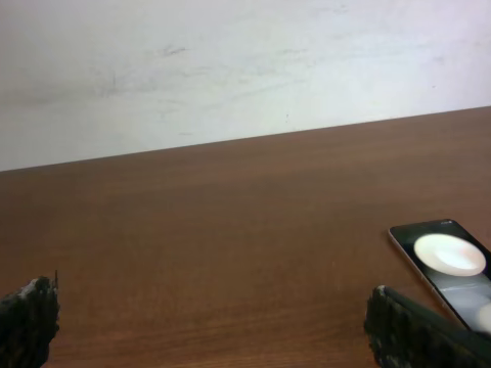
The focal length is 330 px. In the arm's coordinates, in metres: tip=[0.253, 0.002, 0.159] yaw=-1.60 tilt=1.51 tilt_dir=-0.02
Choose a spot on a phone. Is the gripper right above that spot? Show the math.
Phone: at (489, 297)
Spot straight below the gripper: below the picture
Gap right in the picture ~ 0.203 m
Gap up in the picture ~ 0.126 m
Picture right, in the arm's axes = (cos(yaw), sin(yaw)) = (cos(-1.60), sin(-1.60)) = (-0.029, -1.000)
Picture up, in the arm's axes = (-sin(yaw), cos(yaw)) = (1.000, -0.029)
Move = gap right * picture right + gap up * picture up = 0.203 * (-0.029, -1.000) + 0.126 * (1.000, -0.029) = (0.120, -0.207) m
New position = tip + move = (0.253, 0.002) + (0.120, -0.207) = (0.373, -0.205) m
Length of the move = sqrt(0.120**2 + (-0.207)**2) = 0.239 m
Lined up (within 0.02 m)? 0.239 >= 0.02, so no
